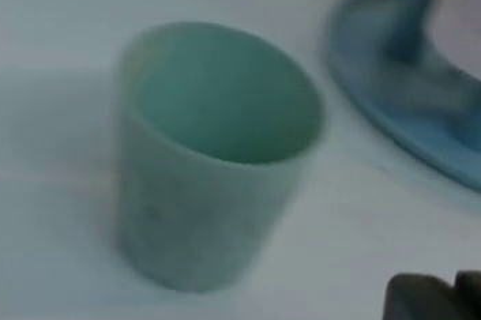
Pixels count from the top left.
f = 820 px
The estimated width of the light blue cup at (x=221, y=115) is 6.9 centimeters.
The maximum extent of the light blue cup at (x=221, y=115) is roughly 10.8 centimeters.
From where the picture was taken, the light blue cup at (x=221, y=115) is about 34.2 centimeters away.
